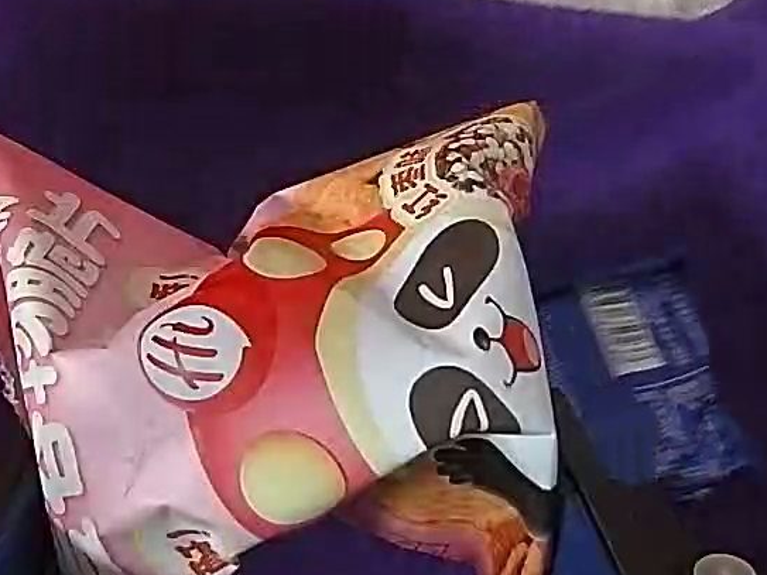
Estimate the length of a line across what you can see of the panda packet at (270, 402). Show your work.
Physical span ≈ 5.8 cm
Edge pixels: (20, 414), (549, 389)
Span in the image = √((549 − 20)² + (414 − 389)²) = 530 px
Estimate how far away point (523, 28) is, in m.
0.20
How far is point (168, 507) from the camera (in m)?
0.08
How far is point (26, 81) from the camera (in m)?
0.23
